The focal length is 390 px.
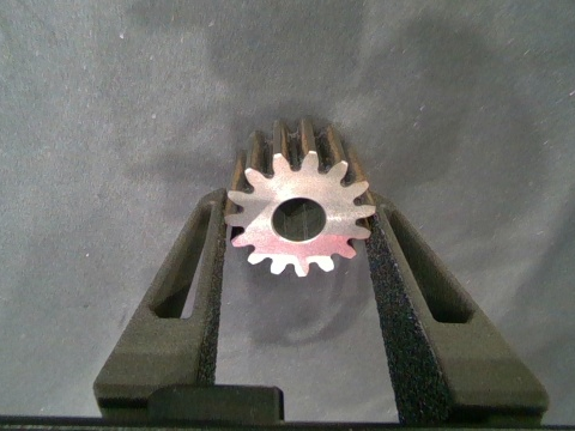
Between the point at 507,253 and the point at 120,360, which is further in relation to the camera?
the point at 507,253

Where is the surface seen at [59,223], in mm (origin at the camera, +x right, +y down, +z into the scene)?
(-82, 3, 133)

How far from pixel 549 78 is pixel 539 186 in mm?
38

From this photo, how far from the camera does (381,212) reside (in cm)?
11.3

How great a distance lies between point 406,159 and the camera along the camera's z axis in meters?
0.13

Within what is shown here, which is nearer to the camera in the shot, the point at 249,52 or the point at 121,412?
the point at 121,412

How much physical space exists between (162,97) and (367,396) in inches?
6.87

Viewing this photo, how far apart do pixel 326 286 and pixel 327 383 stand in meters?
0.07

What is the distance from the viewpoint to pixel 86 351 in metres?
0.17

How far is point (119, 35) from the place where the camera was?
0.10m

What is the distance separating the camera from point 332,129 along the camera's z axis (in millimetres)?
117

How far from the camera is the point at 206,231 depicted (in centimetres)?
10.7

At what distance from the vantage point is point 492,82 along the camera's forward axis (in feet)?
0.39

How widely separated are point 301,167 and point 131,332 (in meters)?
0.06

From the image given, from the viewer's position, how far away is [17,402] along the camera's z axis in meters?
0.19

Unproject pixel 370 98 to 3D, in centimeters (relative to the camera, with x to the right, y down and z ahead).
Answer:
(2.5, -3.5, 11.7)

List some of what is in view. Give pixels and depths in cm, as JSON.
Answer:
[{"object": "smaller gear", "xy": [298, 218], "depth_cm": 12.0}]
